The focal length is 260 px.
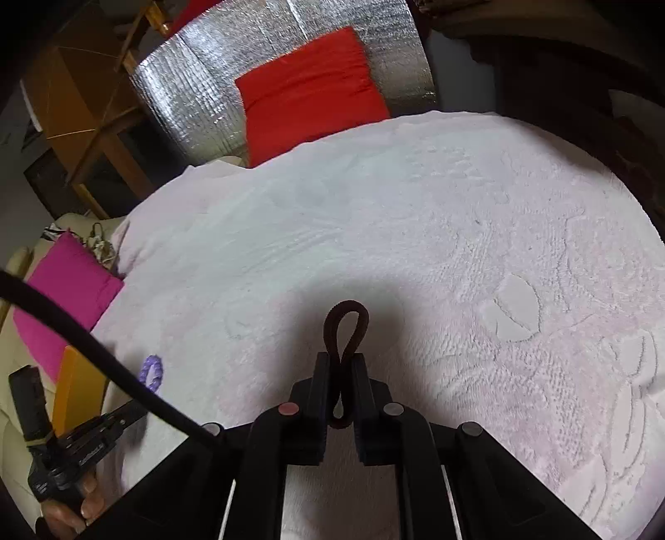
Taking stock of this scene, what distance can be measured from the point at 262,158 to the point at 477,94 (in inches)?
29.41

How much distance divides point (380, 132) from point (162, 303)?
1.495 feet

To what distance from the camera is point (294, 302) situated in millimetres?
204

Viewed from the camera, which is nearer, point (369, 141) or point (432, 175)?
point (432, 175)

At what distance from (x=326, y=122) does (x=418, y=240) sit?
0.515 meters

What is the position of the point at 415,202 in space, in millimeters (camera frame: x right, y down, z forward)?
(76, -88, 228)

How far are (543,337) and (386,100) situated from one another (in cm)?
82.5

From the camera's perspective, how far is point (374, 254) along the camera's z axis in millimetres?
206

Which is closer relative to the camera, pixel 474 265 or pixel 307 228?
pixel 474 265

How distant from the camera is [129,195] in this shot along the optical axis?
725 mm

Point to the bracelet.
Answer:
(152, 372)

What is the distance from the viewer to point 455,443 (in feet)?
0.213

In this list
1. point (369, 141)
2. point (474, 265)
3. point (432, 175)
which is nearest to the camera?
point (474, 265)

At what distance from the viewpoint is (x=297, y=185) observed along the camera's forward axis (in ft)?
1.127

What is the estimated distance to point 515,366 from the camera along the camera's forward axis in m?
0.119

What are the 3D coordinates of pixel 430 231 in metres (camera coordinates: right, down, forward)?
(0.078, -0.051, 0.200)

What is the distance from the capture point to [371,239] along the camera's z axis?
217 mm

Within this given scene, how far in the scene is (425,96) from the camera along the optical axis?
0.609 metres
